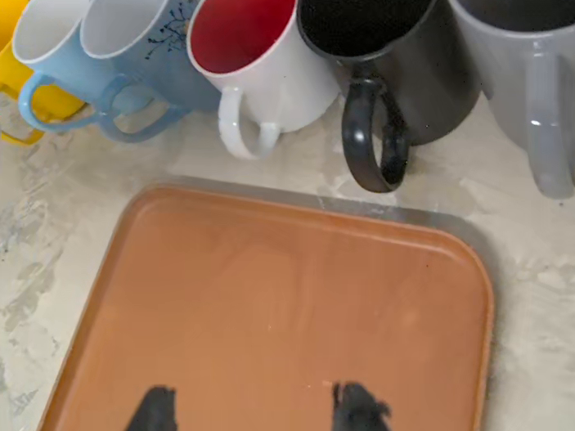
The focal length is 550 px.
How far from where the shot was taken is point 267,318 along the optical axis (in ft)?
1.150

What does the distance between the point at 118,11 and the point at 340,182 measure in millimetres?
204

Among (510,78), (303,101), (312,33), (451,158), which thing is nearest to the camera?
(510,78)

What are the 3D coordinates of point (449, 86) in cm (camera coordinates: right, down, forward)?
(8.7, -6.7, 30.0)

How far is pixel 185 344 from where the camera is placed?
372 millimetres

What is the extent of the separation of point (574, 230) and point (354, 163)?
0.114 metres

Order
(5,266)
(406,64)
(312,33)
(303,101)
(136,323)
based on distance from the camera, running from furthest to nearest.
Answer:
(5,266), (136,323), (303,101), (312,33), (406,64)

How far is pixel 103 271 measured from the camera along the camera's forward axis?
41.4 centimetres

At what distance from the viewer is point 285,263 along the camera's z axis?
1.172 ft

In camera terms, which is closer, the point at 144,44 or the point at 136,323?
the point at 144,44

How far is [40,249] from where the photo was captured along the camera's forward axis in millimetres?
472

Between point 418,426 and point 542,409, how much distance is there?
0.057 metres

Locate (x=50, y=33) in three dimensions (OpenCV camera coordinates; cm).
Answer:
(-19.8, -14.2, 43.2)

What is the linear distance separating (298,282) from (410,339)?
2.89 inches

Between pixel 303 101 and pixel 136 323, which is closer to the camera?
pixel 303 101

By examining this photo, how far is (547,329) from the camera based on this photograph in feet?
0.936

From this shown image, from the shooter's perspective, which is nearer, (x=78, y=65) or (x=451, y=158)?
(x=451, y=158)

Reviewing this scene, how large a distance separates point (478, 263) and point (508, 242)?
0.072 feet

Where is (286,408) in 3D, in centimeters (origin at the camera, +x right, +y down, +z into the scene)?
(-0.2, 9.6, 32.9)

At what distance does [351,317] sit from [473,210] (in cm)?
8.8

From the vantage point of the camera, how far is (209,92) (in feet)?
1.338

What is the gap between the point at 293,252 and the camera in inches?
14.02

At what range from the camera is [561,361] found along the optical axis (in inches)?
10.99
